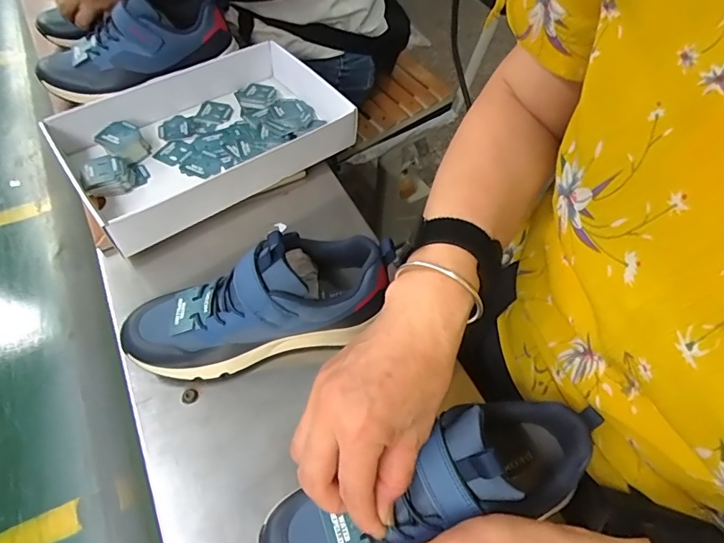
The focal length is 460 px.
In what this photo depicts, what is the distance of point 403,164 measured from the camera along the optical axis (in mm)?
962

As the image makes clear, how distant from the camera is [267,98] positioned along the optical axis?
23.26 inches

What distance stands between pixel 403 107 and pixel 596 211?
2.307ft

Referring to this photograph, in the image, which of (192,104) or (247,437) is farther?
(192,104)

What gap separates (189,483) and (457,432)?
207 millimetres

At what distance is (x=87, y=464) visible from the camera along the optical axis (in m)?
0.377

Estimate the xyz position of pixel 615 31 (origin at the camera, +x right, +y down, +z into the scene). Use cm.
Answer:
(11.7, -11.0, 21.2)

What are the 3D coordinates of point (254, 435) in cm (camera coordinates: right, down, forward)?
(-8.5, 13.0, 36.5)

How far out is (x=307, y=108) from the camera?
590 mm

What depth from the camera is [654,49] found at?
191 mm

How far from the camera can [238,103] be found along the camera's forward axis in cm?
58.7

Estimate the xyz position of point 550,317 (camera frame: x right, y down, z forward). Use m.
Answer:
(0.128, 0.031, 0.312)

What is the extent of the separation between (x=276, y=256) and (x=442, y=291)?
12.6cm

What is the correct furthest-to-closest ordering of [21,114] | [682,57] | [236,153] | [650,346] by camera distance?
[21,114] > [236,153] > [650,346] > [682,57]

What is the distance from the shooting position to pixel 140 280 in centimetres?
47.8

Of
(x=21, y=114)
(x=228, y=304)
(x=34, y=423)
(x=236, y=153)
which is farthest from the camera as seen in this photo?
(x=21, y=114)

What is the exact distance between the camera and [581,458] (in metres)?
0.278

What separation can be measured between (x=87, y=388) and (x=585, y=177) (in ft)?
1.396

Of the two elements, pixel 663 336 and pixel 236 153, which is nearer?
pixel 663 336

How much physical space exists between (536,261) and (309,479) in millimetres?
220

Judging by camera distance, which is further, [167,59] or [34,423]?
[167,59]

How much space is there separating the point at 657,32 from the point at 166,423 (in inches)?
15.67

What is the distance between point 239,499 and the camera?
1.109 ft
